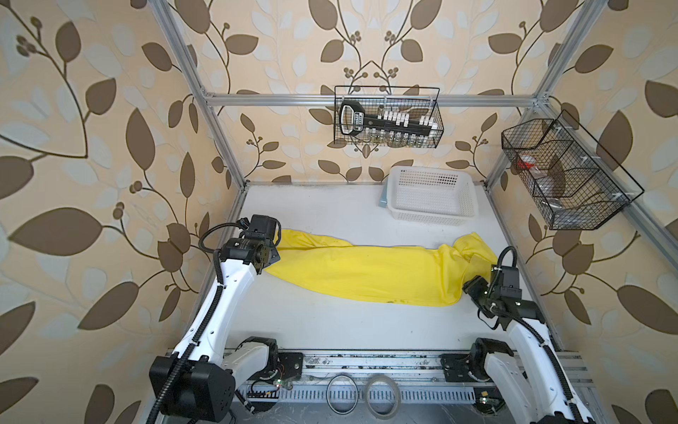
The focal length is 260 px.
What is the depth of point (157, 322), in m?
0.75
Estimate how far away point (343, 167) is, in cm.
119.2
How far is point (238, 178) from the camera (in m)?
1.22
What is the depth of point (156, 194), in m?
0.74
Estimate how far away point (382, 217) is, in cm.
112.0
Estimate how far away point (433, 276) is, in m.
0.92
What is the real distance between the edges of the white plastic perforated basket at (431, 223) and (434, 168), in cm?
26.9
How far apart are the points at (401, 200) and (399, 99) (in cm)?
43.3
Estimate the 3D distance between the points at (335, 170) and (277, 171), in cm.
27.2
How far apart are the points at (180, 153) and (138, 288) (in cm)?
42.1
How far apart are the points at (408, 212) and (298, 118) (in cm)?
56.5
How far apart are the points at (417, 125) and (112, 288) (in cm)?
92.8
